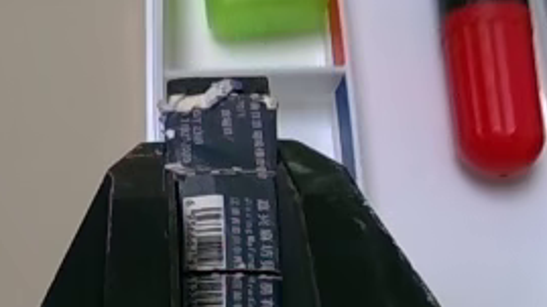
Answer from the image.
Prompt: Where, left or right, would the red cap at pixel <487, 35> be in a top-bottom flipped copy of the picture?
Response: right

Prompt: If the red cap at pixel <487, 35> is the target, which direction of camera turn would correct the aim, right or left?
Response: right

